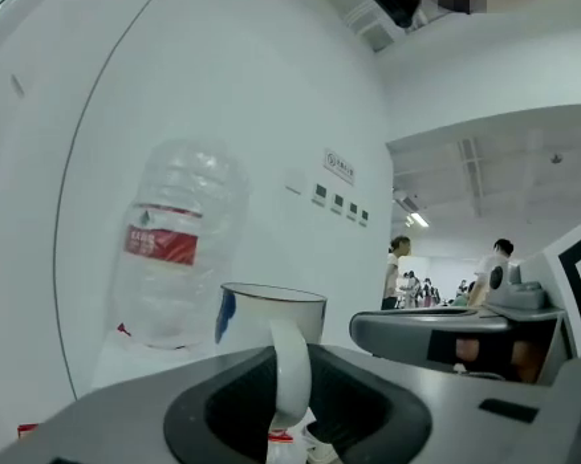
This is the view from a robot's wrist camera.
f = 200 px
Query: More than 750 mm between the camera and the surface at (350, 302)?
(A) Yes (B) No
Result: A
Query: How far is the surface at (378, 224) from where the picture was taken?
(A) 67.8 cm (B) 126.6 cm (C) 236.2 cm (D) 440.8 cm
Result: B
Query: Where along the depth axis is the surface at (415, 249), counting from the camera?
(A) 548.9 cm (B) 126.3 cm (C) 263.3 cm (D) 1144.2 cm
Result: A
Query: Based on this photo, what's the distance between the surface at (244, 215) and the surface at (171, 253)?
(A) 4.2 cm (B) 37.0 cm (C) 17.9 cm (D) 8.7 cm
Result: C
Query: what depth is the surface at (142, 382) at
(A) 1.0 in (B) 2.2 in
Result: B
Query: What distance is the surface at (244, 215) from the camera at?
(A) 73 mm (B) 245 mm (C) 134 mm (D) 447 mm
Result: D
